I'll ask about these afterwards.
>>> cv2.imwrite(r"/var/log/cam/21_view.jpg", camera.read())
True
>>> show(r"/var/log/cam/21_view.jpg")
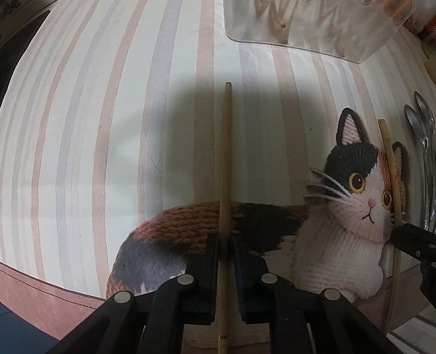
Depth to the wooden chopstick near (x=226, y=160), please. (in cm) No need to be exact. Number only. 14
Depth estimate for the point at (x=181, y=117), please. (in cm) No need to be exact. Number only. 14
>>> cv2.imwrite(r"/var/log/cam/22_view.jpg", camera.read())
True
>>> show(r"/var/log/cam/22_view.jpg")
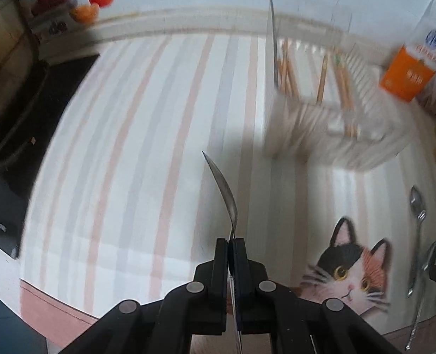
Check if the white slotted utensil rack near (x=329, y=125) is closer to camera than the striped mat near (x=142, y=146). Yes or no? Yes
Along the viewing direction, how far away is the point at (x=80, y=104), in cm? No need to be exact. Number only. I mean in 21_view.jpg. 14
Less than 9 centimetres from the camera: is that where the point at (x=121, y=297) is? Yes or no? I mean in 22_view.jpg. No
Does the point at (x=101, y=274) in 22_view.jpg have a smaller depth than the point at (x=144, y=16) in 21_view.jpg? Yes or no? No
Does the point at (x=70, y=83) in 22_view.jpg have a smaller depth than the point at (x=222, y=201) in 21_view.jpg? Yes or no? No
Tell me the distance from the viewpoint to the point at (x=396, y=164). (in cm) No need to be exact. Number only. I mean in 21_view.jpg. 14
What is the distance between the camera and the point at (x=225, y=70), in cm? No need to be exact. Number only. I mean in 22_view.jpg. 30
